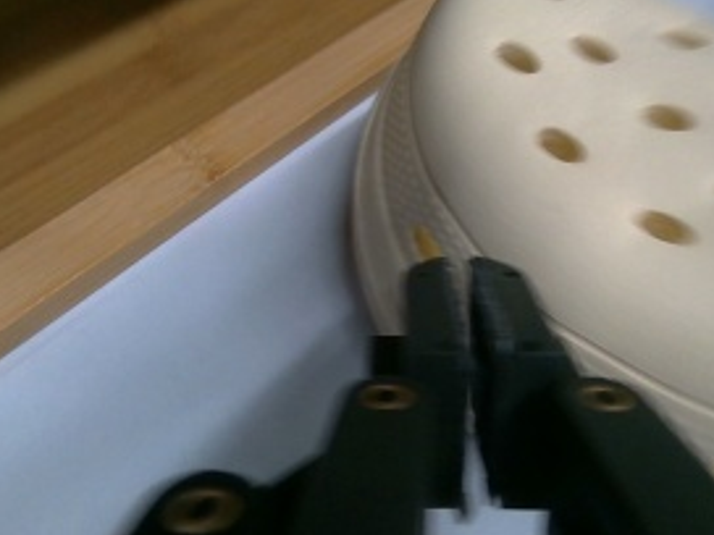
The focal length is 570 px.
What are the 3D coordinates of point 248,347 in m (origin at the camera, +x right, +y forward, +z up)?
(-0.028, 0.153, -0.021)

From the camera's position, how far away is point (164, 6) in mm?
206

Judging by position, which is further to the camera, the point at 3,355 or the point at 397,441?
the point at 3,355

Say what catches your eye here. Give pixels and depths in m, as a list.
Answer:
- shelf (116, 177): 0.171 m

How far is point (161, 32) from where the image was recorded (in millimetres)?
200

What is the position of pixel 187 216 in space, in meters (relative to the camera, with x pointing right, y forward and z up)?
(-0.048, 0.168, 0.015)

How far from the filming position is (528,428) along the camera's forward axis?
0.075 meters

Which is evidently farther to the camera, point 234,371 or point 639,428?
point 234,371

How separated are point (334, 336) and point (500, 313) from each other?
0.077 meters

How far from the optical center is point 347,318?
15.7cm

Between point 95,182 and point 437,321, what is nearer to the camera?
point 437,321

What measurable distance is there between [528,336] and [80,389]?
0.384 feet

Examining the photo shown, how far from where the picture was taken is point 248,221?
0.171 metres

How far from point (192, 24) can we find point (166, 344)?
115mm

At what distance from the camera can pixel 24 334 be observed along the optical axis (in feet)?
0.496

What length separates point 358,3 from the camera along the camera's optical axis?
211 millimetres

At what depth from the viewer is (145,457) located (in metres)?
0.140

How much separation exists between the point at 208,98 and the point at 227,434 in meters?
0.106
